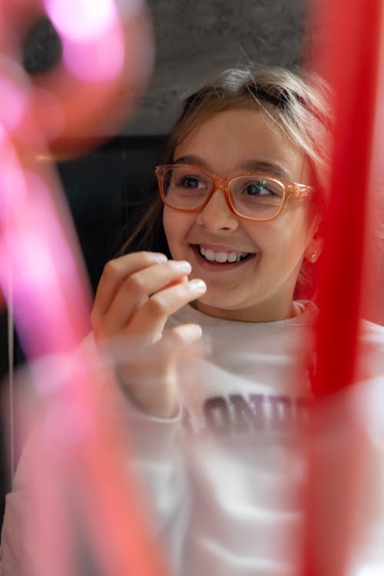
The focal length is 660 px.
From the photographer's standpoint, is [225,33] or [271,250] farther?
[225,33]

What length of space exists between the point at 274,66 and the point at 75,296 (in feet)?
1.21

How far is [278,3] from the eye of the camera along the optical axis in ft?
2.64

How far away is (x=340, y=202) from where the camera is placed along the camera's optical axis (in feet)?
1.49

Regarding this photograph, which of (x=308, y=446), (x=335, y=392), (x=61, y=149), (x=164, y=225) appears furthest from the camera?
(x=61, y=149)

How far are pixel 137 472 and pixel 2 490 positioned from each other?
375 mm

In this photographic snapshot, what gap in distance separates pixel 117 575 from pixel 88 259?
397 mm

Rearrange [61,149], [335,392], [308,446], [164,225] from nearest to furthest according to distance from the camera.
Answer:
[335,392] → [308,446] → [164,225] → [61,149]

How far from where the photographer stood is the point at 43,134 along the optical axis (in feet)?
2.71

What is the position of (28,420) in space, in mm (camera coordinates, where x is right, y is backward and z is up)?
(-202, -817, -164)

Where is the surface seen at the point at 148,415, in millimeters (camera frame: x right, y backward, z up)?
(-36, -540, -104)

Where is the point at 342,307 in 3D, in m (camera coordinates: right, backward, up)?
(0.10, -0.45, -0.01)

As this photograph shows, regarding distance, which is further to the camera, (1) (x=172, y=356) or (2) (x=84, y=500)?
(2) (x=84, y=500)

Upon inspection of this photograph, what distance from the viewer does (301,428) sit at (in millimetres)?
629

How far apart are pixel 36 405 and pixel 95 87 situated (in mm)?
413

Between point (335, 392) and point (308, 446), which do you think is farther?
point (308, 446)

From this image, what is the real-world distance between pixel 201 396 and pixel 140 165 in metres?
0.33

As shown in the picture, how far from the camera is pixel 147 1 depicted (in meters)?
0.83

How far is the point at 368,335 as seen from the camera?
27.8 inches

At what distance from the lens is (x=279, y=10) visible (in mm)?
806

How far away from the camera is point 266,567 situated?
0.59 metres

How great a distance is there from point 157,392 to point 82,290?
1.08ft

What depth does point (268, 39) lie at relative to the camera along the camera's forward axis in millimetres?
818
